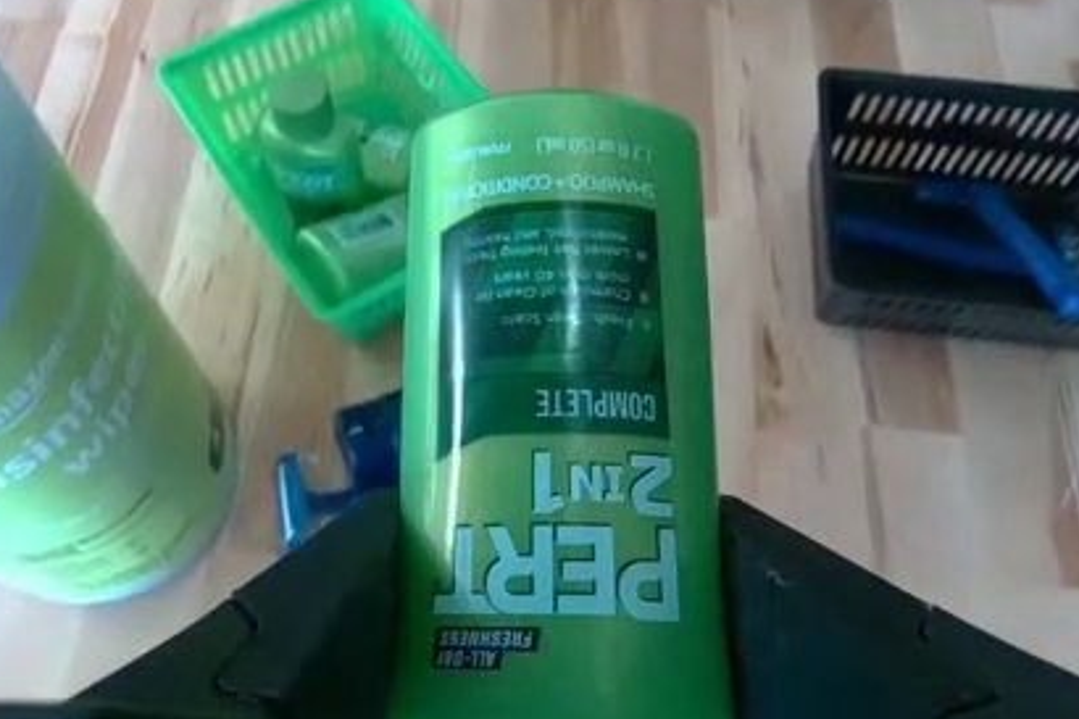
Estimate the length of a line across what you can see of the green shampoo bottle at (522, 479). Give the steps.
Actual size: about 3.6 cm
Edges: (401, 479), (714, 479)
Size in the image = 714 - 401 = 313 px
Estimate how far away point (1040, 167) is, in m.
0.396
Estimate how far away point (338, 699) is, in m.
0.072
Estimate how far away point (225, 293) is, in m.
0.390
